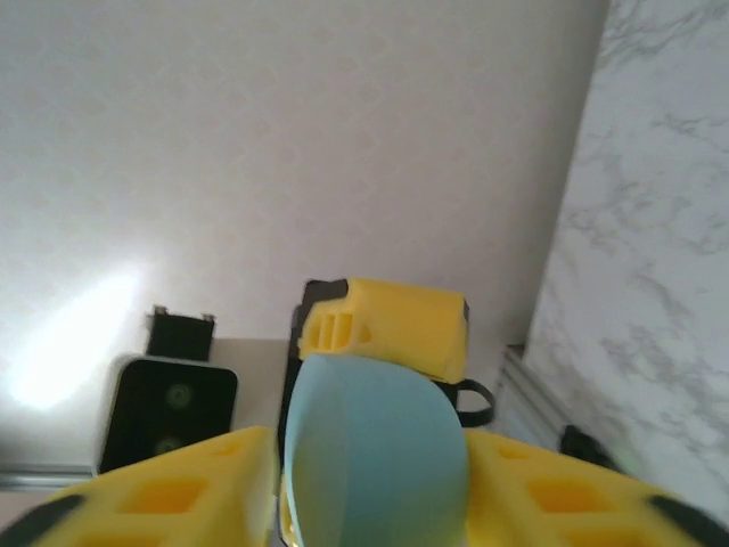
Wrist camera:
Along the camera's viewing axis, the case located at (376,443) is seven centimetres out.
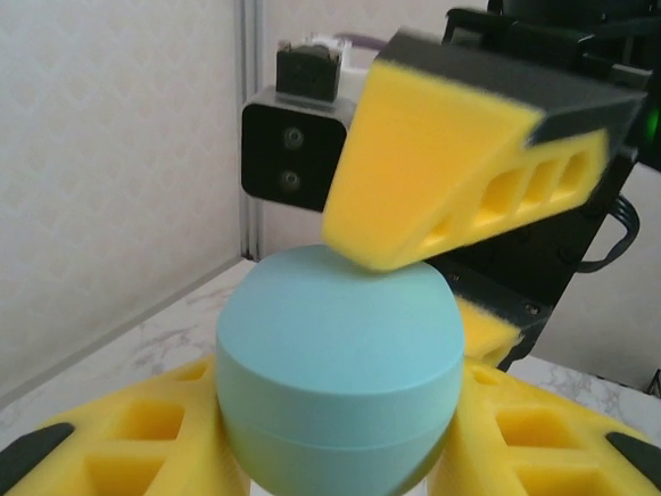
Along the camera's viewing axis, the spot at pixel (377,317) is seven centimetres out.
